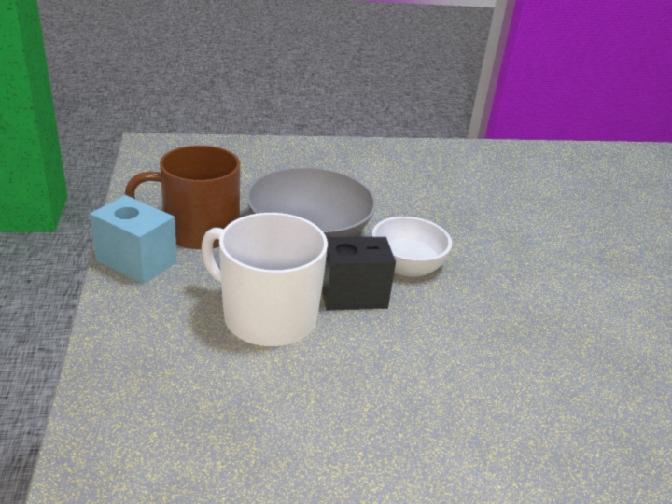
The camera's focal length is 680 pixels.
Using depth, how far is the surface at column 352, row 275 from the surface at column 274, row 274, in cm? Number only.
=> 10.0
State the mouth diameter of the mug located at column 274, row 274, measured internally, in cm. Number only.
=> 8.7
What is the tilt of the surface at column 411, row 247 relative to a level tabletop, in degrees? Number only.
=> 0
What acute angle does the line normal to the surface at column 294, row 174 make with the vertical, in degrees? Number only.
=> 73
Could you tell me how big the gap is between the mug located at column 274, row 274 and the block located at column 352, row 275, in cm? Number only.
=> 0.7
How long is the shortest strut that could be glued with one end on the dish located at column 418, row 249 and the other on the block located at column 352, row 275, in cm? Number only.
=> 1.1
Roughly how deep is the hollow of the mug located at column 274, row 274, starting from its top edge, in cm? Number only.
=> 8.0
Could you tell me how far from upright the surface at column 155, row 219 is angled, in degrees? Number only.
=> 90
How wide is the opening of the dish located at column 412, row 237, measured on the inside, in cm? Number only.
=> 7.7
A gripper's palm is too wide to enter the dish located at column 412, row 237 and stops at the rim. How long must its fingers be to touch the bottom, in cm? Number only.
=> 2.3
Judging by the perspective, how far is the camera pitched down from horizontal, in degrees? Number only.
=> 34
